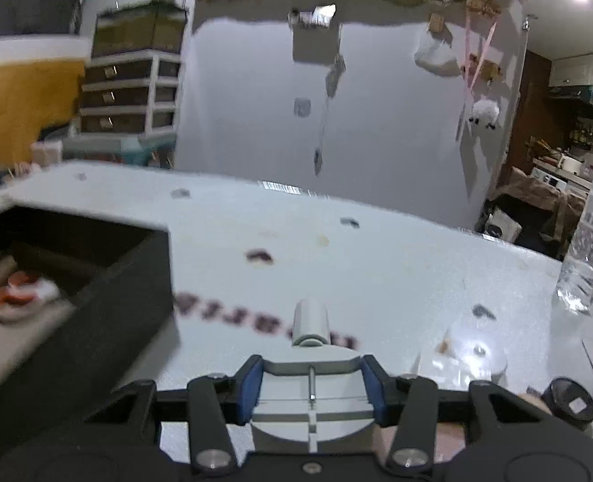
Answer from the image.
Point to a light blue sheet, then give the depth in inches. I'd need a view that shows the light blue sheet, and this one doesn't.
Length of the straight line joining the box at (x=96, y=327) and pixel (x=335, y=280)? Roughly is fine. about 9 inches
